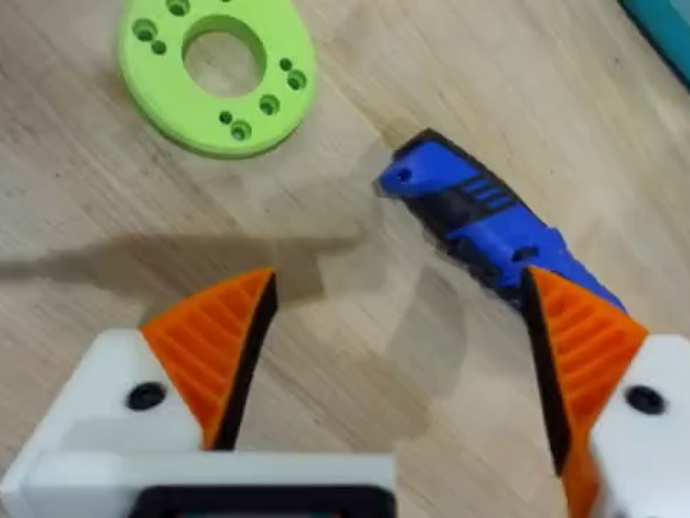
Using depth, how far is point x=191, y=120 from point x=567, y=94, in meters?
0.244 m
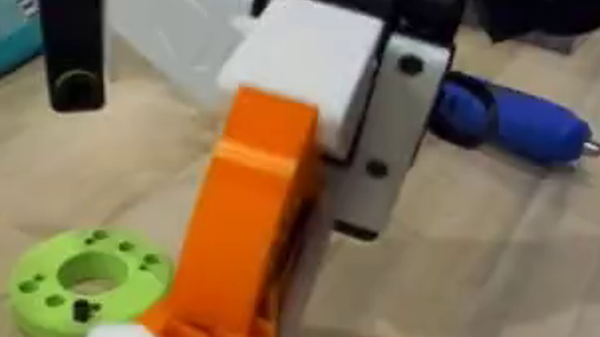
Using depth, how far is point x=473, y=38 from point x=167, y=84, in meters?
0.352 m
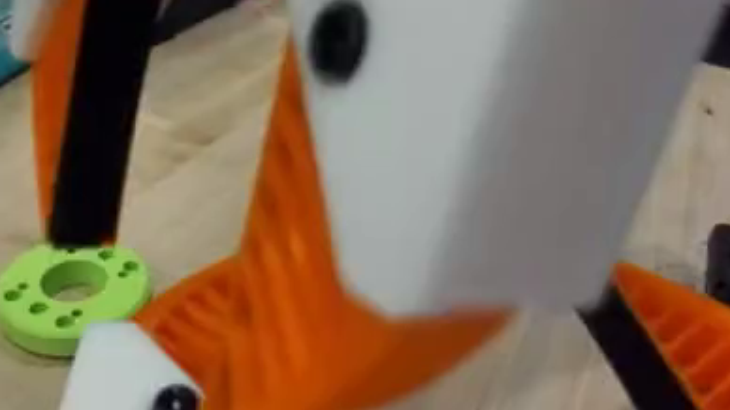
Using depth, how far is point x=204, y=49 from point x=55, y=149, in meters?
0.574 m
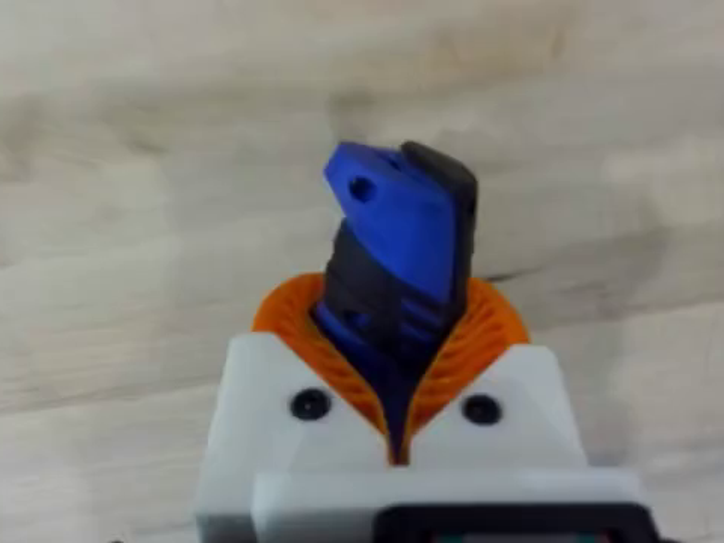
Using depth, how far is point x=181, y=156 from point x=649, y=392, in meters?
0.298 m
